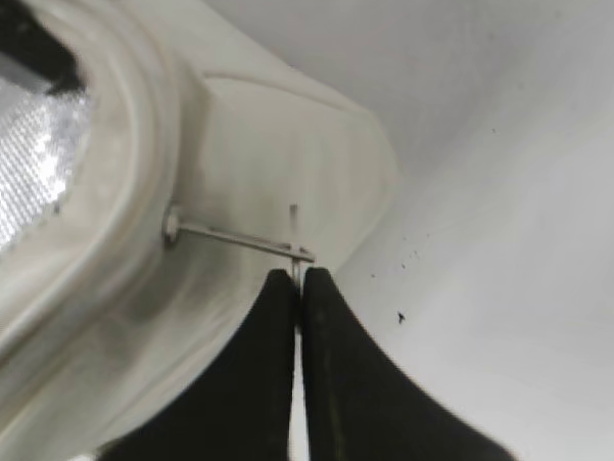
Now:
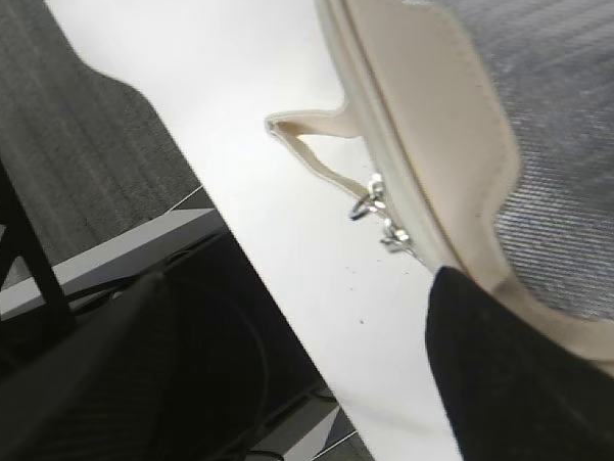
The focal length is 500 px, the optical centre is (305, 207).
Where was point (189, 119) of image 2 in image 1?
out of view
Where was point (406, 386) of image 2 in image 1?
out of view
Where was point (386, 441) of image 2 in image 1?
out of view
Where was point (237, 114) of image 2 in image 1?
out of view
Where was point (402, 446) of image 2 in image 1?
out of view
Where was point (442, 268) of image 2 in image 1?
on the gripper
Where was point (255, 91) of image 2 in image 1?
out of view
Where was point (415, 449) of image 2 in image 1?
out of view
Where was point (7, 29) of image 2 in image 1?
out of view
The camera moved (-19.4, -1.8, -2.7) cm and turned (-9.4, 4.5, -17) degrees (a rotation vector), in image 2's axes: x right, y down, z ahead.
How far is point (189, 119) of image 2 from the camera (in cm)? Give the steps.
Match in image 1: out of view, so can't triangulate
Estimated depth ≈ 30.2 cm
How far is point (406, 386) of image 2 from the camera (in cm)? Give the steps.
Match in image 1: out of view, so can't triangulate
Estimated depth ≈ 26.4 cm
